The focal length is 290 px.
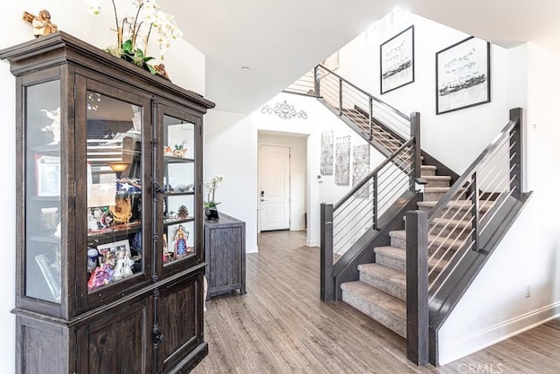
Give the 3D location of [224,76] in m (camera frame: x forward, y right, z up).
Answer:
(3.47, -0.67, 1.33)

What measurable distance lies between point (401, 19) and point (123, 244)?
5608 millimetres

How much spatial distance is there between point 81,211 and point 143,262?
20.3 inches

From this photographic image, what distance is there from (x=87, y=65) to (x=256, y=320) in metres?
2.56

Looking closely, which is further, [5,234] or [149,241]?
[149,241]

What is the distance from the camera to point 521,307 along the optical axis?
2.73 metres

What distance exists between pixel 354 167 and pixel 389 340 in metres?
3.15

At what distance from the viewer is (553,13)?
7.23 feet

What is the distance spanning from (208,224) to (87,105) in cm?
220

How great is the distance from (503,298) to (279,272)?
276 cm

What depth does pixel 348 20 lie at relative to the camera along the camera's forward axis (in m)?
2.21

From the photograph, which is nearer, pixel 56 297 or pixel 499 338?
pixel 56 297

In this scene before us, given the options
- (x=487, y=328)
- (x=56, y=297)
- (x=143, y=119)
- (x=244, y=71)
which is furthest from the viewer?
(x=244, y=71)

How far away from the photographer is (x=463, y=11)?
212 centimetres

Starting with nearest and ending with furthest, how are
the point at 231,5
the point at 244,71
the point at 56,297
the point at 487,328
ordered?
the point at 56,297 → the point at 231,5 → the point at 487,328 → the point at 244,71

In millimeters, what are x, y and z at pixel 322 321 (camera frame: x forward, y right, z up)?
(2887, 419, -1339)

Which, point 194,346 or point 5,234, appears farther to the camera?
point 194,346

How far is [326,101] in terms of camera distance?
6.06 metres

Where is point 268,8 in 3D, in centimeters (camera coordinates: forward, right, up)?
(207, -8, 128)

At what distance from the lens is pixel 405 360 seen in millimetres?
2248

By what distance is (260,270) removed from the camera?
4550mm

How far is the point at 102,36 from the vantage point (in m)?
1.70

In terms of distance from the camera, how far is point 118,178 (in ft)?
5.23
